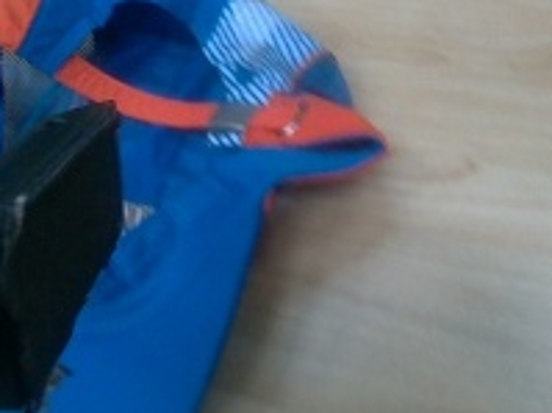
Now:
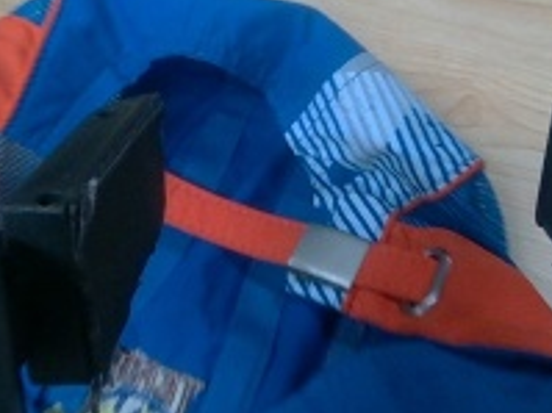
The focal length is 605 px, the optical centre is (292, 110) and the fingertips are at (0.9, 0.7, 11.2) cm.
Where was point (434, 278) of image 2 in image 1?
[298, 116]
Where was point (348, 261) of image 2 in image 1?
[245, 118]
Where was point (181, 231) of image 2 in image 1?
[139, 123]
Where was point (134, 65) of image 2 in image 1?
[102, 14]
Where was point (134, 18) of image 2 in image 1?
out of view
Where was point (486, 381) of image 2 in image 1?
[323, 156]
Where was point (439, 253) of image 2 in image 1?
[301, 105]
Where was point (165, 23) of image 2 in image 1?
out of view
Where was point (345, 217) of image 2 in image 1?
[245, 98]
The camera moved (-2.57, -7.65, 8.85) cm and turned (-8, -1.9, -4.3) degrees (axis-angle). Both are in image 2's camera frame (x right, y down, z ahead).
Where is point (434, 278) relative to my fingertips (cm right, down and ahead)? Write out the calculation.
In image 1: (298, 116)
Lens distortion: small
With the camera's turn undone = (298, 116) rotated by (8, 1.9, 4.3) degrees = (321, 32)
Shift in y = 32 - 278 = -246 px
Pixels from centre = 32 - 110 = -78 px
Depth = (focal length * move down - pixels from centre * move ahead) / shift = (605 * (-7.65) - (-78) * 8.85) / (-246) = (-4628.25 - (-690.3)) / (-246) = -3937.95 / (-246) = 16.0 cm
Right of the camera = (x - centre x) * depth / focal length = (434 - 292) * 16.0 / 605 = 3.8 cm
Down from the camera = (y - centre y) * depth / focal length = (278 - 110) * 16.0 / 605 = 4.4 cm
From the fingertips = (right, down, depth) - fingertips = (3.8, 4.4, 16.0) - (0.9, 0.7, 11.2) = (2.9, 3.7, 4.8) cm
Is that point where the fingertips would close? no
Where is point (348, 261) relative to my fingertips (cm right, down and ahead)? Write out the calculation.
In image 1: (245, 118)
Lens distortion: small
With the camera's turn undone = (245, 118) rotated by (8, 1.9, 4.3) degrees = (268, 30)
Shift in y = 30 - 261 = -231 px
Pixels from centre = 30 - 110 = -80 px
Depth = (focal length * move down - pixels from centre * move ahead) / shift = (605 * (-7.65) - (-80) * 8.85) / (-231) = (-4628.25 - (-708)) / (-231) = -3920.25 / (-231) = 17.0 cm
Right of the camera = (x - centre x) * depth / focal length = (348 - 292) * 17.0 / 605 = 1.6 cm
Down from the camera = (y - centre y) * depth / focal length = (261 - 110) * 17.0 / 605 = 4.2 cm
From the fingertips = (right, down, depth) - fingertips = (1.6, 4.2, 17.0) - (0.9, 0.7, 11.2) = (0.7, 3.5, 5.8) cm
Is that point where the fingertips would close? no
